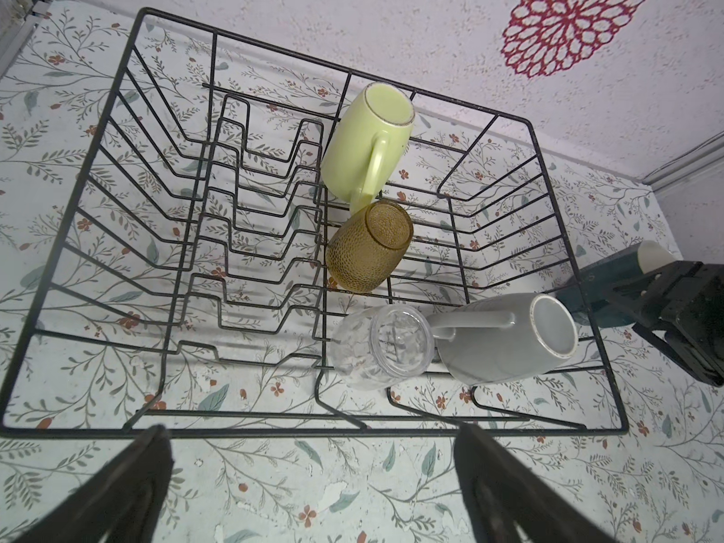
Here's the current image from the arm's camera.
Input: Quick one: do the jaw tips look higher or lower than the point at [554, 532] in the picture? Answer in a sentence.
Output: The jaw tips are higher in the picture.
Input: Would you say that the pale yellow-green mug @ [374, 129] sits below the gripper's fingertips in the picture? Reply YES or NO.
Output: NO.
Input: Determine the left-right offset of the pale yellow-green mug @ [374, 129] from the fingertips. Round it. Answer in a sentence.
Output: Lining my fingers up with the pale yellow-green mug @ [374, 129] takes a sideways move of 6 cm right.
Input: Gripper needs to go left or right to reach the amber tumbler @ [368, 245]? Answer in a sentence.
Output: To center on the amber tumbler @ [368, 245], the arm must translate right.
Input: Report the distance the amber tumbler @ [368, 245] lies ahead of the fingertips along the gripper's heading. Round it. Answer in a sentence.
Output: Projected onto the approach axis, the distance from the fingertips to the amber tumbler @ [368, 245] comes to 19 cm.
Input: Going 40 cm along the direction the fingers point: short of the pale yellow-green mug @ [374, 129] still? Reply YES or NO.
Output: NO.
